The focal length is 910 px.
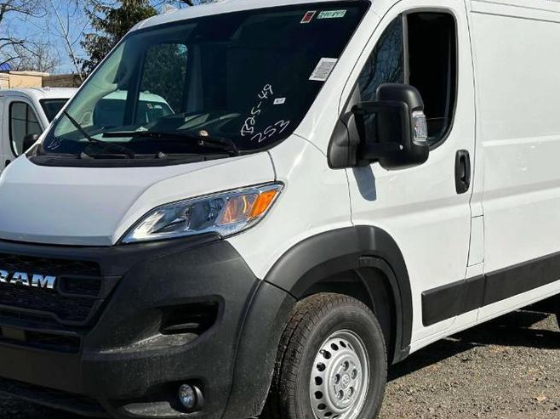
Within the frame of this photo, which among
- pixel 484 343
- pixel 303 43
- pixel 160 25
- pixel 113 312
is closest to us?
pixel 113 312

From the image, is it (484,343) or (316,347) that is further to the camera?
(484,343)

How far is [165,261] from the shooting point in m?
3.75

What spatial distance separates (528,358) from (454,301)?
5.37ft

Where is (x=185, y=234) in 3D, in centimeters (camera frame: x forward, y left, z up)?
(386, 40, -10)

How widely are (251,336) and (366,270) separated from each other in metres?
0.88

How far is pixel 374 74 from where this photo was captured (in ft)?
15.0

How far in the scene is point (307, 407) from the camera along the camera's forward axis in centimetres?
414

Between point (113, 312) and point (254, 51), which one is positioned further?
point (254, 51)

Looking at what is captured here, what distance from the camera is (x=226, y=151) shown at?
13.7 feet

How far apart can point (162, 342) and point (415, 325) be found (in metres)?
1.55

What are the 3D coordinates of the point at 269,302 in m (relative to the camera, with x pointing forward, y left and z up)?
(3.90, 0.05, -0.40)

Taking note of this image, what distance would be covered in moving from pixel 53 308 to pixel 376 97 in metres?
1.81

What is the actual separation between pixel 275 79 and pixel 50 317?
1.60 meters

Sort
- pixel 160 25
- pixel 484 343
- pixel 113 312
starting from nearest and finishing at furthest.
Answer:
pixel 113 312 < pixel 160 25 < pixel 484 343

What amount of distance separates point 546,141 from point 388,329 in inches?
70.0

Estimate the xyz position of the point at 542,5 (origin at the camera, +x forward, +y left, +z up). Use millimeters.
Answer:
(5763, -1669, 1298)

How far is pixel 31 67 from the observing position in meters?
38.3

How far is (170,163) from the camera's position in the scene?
415 centimetres

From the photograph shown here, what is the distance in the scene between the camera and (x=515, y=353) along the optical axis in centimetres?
647

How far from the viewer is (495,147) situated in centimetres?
519

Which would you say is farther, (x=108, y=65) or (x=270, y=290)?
(x=108, y=65)

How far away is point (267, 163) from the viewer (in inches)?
159
